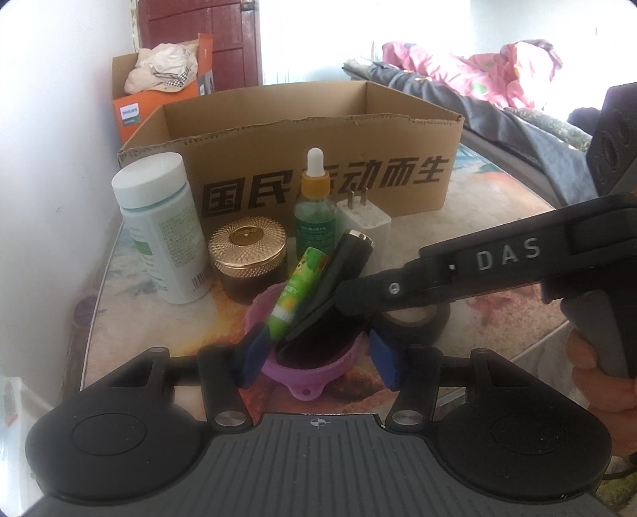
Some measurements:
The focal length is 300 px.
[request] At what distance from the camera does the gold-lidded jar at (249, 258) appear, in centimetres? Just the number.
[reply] 18.7
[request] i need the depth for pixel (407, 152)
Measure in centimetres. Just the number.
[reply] 24.3
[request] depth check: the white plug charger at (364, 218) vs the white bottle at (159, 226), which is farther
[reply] white plug charger
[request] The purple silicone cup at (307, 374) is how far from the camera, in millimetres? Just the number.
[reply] 143
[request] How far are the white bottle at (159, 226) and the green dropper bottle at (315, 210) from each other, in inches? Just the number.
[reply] 4.1
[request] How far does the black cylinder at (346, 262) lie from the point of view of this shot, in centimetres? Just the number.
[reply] 18.0
